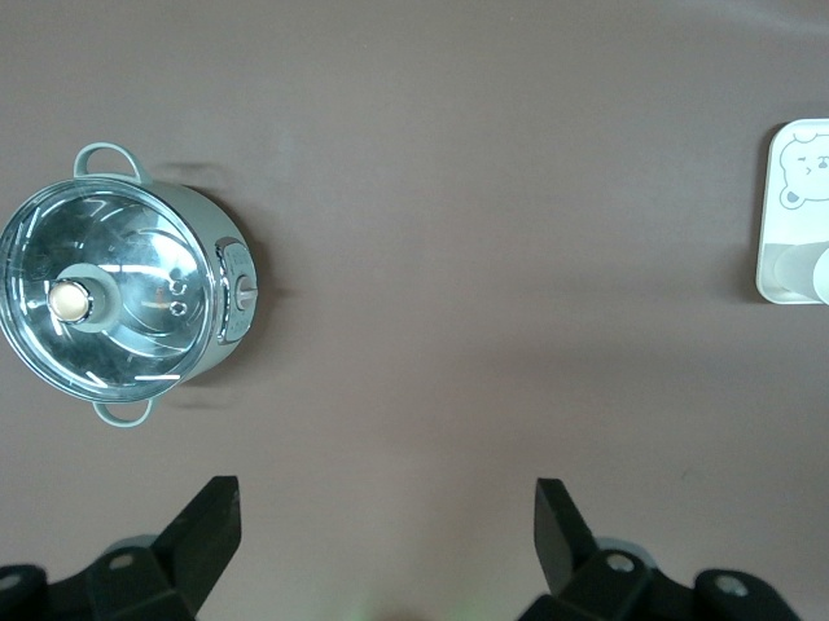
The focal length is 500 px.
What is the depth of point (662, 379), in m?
0.659
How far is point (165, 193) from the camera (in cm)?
53.3
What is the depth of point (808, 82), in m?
0.591
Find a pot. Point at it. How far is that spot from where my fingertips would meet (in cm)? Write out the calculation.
Where the fingertips would meet: at (387, 505), depth ≈ 16.4 cm
Pot: at (127, 274), depth ≈ 58.7 cm
Ahead = object depth - fingertip depth = 58.7 - 16.4 = 42.3 cm
Right of the fingertips ≈ -33.2 cm
Down from the fingertips ≈ -11.1 cm
Total distance = √(ahead² + right² + down²) = √(42.3² + (-33.2)² + (-11.1)²) = 54.9 cm
